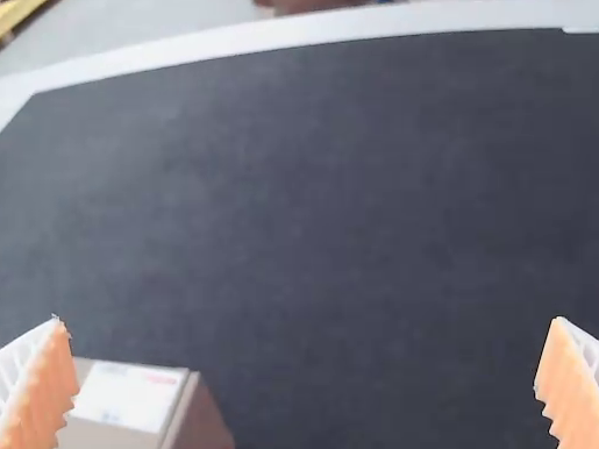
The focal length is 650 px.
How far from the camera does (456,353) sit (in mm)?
457

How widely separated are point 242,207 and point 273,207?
34 mm

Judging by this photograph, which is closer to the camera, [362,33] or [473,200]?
[473,200]

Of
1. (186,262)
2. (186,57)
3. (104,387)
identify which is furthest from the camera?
(186,57)

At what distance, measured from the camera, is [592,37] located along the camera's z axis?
81.8 centimetres

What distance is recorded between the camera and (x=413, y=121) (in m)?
0.717

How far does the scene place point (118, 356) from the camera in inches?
20.66

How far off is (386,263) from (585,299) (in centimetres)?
17.8

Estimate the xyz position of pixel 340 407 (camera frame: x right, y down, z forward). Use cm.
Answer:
(2.9, 13.0, 44.2)

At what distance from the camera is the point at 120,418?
1.195ft

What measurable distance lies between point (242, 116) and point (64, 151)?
10.56 inches

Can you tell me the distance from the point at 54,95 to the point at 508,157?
2.601ft

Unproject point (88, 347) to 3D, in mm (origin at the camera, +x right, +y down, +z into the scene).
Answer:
(-189, 109, 540)

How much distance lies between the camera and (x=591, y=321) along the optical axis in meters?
0.446

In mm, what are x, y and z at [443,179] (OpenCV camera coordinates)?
(143, -45, 623)

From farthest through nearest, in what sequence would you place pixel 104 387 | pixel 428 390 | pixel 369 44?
pixel 369 44
pixel 428 390
pixel 104 387

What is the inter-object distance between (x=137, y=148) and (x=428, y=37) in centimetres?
44.7

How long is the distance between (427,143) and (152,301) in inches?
13.03

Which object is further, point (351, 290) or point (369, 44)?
point (369, 44)

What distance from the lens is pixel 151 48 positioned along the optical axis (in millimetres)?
1109

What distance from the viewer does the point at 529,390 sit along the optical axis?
0.415 m

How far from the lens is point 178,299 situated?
0.567m

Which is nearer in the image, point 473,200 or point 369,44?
point 473,200
